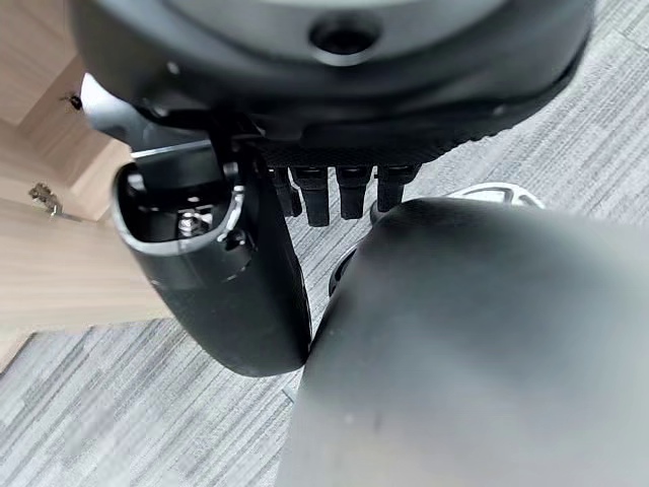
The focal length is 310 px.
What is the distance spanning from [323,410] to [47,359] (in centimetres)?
88.5

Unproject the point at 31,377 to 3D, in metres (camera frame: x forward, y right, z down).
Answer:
(0.678, -0.651, 0.273)

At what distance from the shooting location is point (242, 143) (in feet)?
0.203

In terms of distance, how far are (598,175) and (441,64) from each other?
26.09 inches

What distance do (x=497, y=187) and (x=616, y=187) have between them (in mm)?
185

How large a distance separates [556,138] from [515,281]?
64.0 centimetres

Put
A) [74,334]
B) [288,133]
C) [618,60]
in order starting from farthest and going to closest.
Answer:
[74,334] → [618,60] → [288,133]

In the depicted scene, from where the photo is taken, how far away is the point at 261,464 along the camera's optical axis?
0.569 metres

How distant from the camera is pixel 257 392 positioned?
23.12 inches

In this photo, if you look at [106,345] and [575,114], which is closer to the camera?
[575,114]

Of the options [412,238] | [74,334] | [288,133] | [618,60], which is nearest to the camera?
[288,133]

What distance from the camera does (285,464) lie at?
0.238ft

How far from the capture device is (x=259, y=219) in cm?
6.3

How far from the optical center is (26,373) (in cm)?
68.1

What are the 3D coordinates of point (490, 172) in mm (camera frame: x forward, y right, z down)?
(553, 297, -147)

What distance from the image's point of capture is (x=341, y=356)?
0.241ft

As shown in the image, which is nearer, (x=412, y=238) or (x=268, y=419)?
(x=412, y=238)

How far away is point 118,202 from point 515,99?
0.077 meters

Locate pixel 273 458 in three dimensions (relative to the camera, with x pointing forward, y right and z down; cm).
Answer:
(56.7, -9.4, 37.3)

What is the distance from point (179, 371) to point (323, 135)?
2.225 ft

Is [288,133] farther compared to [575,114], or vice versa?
[575,114]

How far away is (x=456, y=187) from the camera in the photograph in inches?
22.05

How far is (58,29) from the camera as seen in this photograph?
59.8 cm
